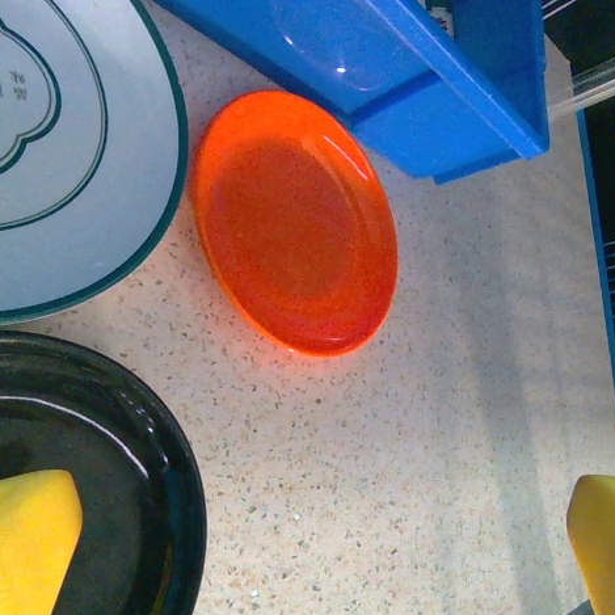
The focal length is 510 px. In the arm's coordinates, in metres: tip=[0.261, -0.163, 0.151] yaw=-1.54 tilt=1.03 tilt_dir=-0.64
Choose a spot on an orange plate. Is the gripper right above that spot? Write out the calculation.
Orange plate: pixel (293, 210)
Where the gripper would land: (53, 473)
Offset right in the picture ~ 0.110 m
Offset up in the picture ~ 0.143 m
Picture right, in the arm's axes = (cos(yaw), sin(yaw)) = (cos(-1.54), sin(-1.54)) = (0.031, -1.000)
Picture up, in the arm's axes = (-sin(yaw), cos(yaw)) = (1.000, 0.031)
Move = offset right * picture right + offset up * picture up = 0.110 * (0.031, -1.000) + 0.143 * (1.000, 0.031) = (0.146, -0.106) m
Goal = tip + move = (0.261, -0.163) + (0.146, -0.106) = (0.407, -0.269) m
Length of the move = sqrt(0.146**2 + (-0.106)**2) = 0.180 m
Lined up (within 0.02 m)? 0.180 >= 0.02, so no
